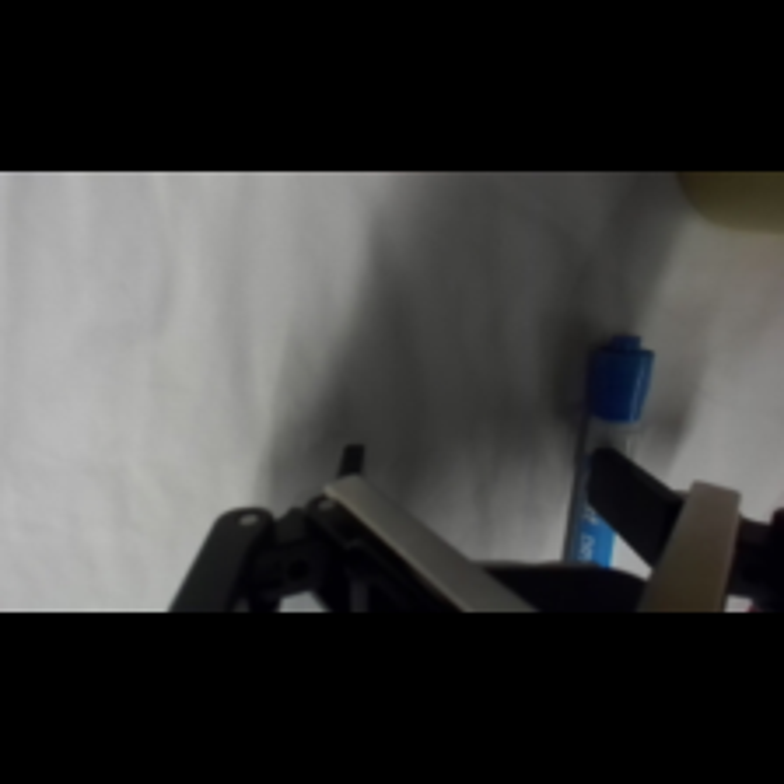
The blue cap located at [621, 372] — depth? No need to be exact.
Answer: About 15 centimeters
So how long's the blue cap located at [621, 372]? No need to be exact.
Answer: About 3 centimeters
